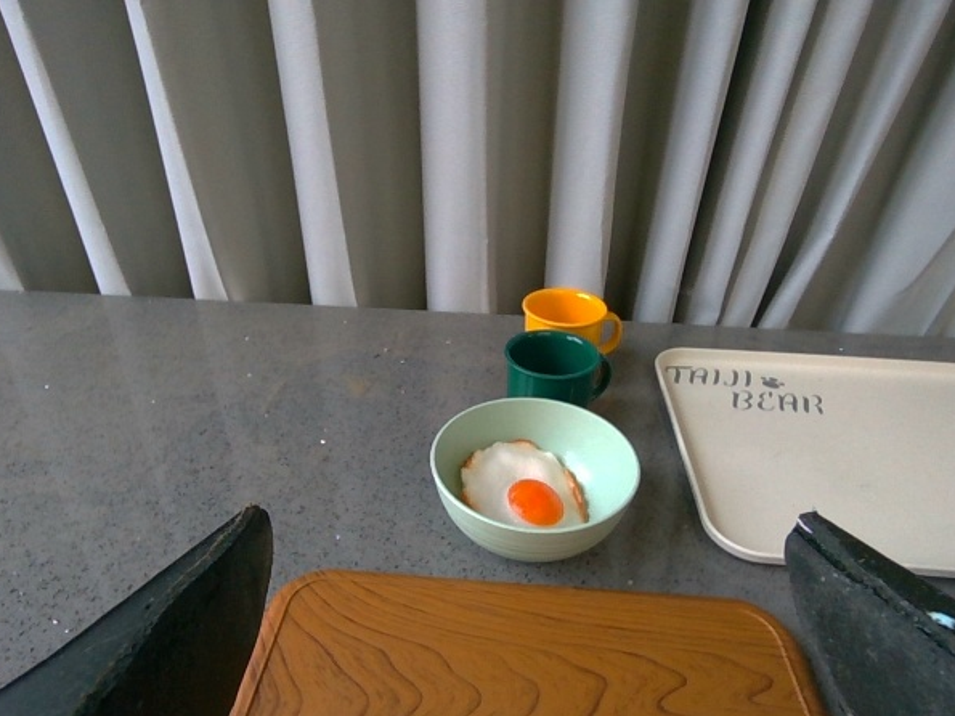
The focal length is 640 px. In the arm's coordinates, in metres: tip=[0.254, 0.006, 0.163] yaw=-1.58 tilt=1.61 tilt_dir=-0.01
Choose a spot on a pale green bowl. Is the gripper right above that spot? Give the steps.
Pale green bowl: at (586, 442)
Going straight down, the gripper lands: below the picture
Gap right in the picture ≈ 0.079 m
Gap up in the picture ≈ 0.296 m
Picture right, in the arm's axes = (cos(yaw), sin(yaw)) = (cos(-1.58), sin(-1.58)) = (-0.009, -1.000)
Picture up, in the arm's axes = (-sin(yaw), cos(yaw)) = (1.000, -0.009)
Move = gap right × picture right + gap up × picture up = 0.079 × (-0.009, -1.000) + 0.296 × (1.000, -0.009) = (0.295, -0.082) m
Target = tip + move = (0.254, 0.006) + (0.295, -0.082) = (0.549, -0.076) m
Distance to move = √(0.295² + (-0.082)²) = 0.306 m
Lined up (within 0.02 m)? 0.306 ≥ 0.02, so no
